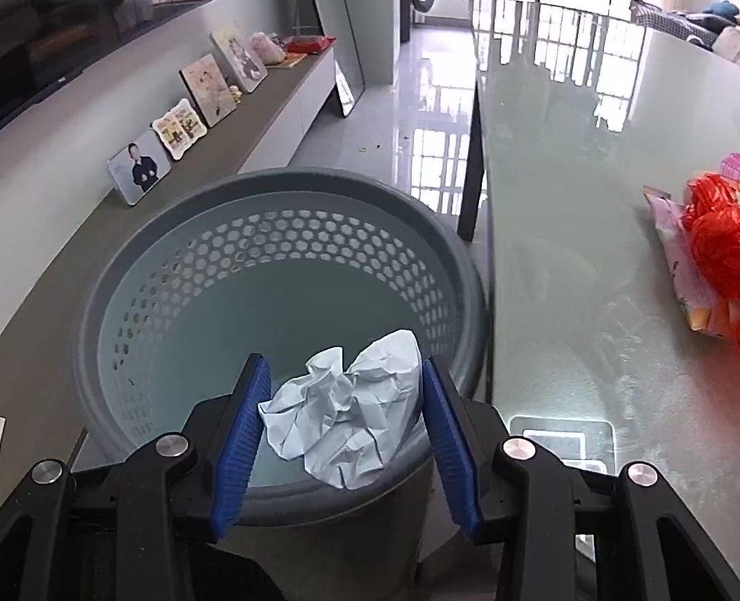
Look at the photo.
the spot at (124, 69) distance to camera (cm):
84
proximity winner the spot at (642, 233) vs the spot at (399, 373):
spot at (399, 373)
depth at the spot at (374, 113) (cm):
201
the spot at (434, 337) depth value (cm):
30
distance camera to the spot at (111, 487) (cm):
7
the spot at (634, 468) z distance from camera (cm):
7
